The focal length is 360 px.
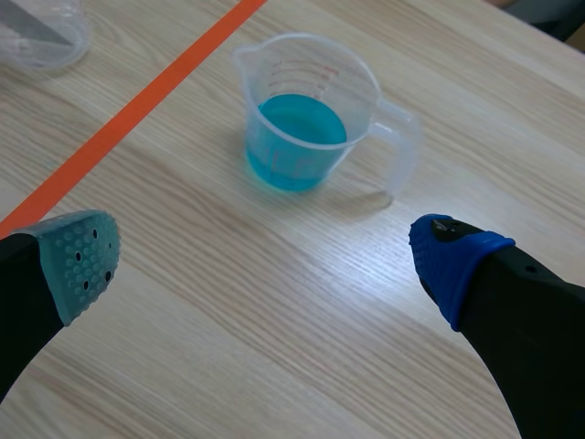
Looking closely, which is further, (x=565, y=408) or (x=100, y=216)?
(x=100, y=216)

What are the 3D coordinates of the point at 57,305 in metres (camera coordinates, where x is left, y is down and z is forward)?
(0.059, 0.022, 0.087)

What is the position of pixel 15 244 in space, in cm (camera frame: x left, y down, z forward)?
(6.2, 0.6, 7.8)

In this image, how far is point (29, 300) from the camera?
7.9 cm

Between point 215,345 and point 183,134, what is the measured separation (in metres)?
0.173

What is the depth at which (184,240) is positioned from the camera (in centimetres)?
27.1

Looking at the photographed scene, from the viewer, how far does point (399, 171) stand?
1.066ft

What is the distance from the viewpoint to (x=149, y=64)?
325 millimetres

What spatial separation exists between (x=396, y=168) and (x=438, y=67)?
0.473 feet

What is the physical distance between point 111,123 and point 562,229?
0.415 meters

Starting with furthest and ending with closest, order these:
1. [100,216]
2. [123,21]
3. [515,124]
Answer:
[515,124], [123,21], [100,216]

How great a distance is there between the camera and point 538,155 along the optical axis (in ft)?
1.175

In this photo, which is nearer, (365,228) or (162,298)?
(162,298)

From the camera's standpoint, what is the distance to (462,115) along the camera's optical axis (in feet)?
1.188

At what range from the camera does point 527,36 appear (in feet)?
1.394

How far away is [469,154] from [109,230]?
334 millimetres

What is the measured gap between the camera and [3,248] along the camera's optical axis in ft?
0.252

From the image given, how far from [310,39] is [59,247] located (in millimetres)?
220

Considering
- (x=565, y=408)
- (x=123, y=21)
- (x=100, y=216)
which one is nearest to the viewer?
(x=565, y=408)

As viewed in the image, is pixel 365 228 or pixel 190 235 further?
pixel 365 228

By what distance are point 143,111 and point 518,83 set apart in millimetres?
392

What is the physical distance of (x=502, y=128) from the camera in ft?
1.195

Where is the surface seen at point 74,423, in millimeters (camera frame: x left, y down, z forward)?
(139, 128, 219)
